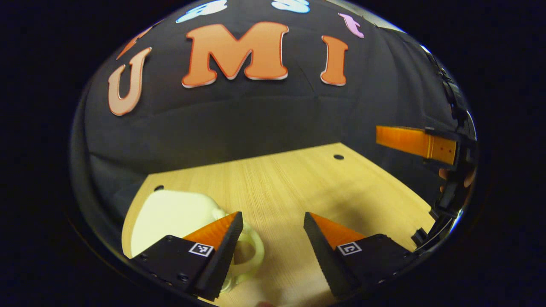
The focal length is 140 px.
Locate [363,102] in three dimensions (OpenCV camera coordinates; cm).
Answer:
(52.6, -35.3, 60.7)

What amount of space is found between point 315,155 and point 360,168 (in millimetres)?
229

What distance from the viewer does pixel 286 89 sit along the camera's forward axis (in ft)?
1.569

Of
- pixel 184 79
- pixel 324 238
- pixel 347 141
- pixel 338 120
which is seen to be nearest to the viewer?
pixel 324 238

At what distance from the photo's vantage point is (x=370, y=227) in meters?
0.260

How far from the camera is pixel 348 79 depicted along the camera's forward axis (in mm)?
493

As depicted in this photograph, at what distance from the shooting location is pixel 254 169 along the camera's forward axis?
561 mm

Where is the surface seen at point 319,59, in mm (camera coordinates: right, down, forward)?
(190, -445, 403)

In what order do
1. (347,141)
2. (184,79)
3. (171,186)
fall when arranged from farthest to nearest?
(347,141)
(171,186)
(184,79)

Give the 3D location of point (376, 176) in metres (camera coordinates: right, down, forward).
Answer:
(0.448, 0.102, 0.461)

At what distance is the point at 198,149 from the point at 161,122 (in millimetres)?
215

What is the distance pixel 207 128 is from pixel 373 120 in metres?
0.993

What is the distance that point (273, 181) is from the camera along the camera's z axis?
48.9cm

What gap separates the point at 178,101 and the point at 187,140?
0.188 m

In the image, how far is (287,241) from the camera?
0.274m

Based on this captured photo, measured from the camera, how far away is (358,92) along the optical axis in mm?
560

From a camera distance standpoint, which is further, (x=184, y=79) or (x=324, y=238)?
(x=184, y=79)

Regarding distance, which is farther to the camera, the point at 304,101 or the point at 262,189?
the point at 304,101

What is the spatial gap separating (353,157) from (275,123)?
1.394ft

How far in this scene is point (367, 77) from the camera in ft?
1.662

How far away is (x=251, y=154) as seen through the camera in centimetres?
62.2

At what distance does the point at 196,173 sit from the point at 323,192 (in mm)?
532

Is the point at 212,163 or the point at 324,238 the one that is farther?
the point at 212,163
